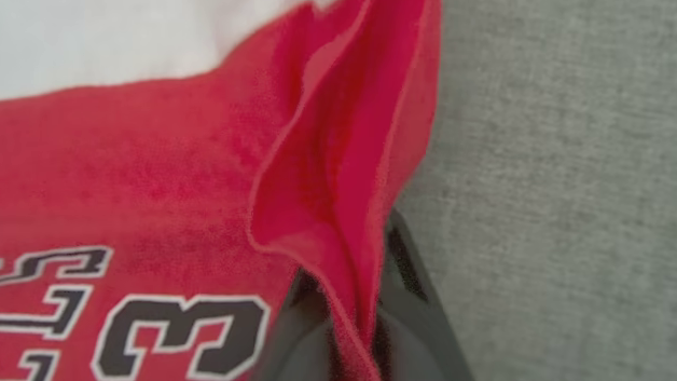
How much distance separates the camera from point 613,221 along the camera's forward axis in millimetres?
99

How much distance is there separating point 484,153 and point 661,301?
0.041m

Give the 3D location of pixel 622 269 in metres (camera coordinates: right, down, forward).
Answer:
(0.052, 0.014, 0.097)

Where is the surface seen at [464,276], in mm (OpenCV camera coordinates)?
(24, 16, 100)

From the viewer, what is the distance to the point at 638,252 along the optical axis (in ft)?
0.318

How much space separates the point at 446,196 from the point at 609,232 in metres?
0.030

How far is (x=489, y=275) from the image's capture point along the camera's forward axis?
99 millimetres

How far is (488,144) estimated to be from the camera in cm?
10.5

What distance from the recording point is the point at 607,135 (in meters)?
0.103

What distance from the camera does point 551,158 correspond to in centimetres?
10.3

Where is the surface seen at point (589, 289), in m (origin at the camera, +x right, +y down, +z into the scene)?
(0.046, 0.018, 0.097)

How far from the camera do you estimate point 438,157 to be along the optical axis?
0.347 ft

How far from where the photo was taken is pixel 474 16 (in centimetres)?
11.3

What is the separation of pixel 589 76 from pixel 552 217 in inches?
1.21

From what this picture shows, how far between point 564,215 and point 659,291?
0.068 ft

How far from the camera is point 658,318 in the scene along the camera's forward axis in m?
0.094
